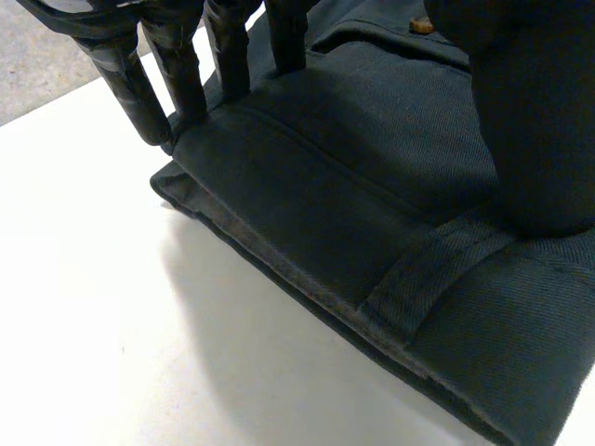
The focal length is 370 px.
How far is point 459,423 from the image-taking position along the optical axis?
0.21 m

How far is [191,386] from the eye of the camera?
0.783 ft

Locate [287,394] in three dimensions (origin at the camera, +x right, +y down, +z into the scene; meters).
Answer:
(-0.007, 0.107, 0.230)

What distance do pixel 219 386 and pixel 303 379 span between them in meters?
0.06

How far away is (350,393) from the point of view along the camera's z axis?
8.95 inches

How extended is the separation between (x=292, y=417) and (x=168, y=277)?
146 millimetres

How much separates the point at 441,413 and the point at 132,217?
11.64 inches

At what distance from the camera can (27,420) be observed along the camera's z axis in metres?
0.23

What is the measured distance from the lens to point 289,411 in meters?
0.22

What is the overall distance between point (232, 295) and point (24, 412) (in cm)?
15.2

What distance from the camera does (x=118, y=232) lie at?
0.33 meters

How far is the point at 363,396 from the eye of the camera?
0.23m

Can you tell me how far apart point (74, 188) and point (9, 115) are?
23.6cm

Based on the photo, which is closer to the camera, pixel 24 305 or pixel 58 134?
pixel 24 305

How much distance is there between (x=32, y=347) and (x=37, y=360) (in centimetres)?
1.3

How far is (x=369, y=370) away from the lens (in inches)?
9.25

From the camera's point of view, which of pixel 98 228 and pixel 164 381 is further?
pixel 98 228

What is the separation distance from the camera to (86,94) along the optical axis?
1.655 feet

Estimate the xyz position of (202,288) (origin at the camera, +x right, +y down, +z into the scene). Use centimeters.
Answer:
(-7.5, 4.9, 28.5)

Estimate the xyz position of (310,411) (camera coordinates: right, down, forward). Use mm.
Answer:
(8, 114, 223)

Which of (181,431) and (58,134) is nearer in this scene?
(181,431)
